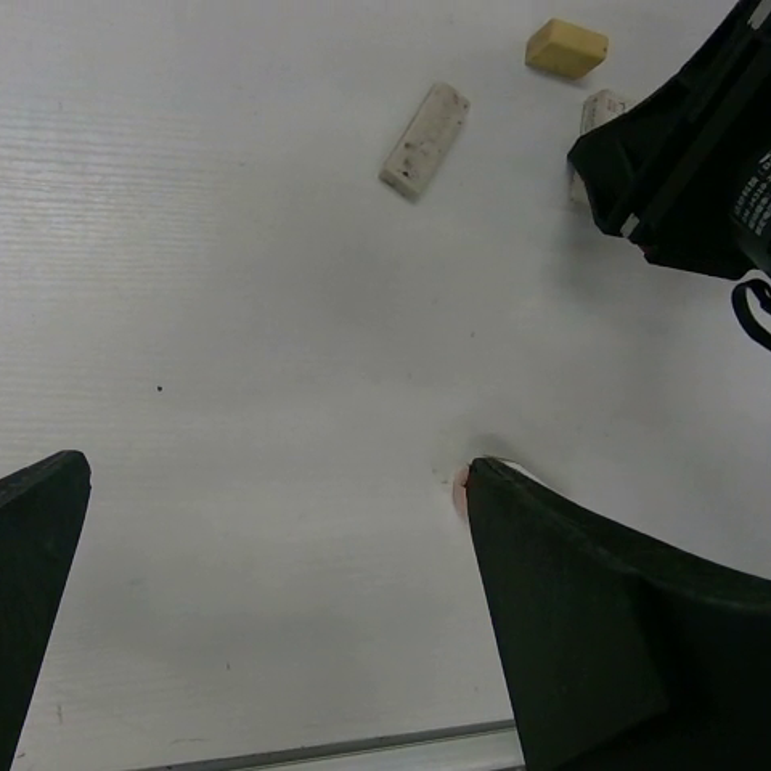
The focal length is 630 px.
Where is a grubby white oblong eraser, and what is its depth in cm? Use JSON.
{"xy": [412, 164], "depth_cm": 28.9}
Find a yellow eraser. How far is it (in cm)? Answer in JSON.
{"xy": [566, 48], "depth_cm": 30.0}
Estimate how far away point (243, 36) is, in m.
0.280
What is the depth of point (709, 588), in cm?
7.0
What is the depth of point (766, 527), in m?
0.353
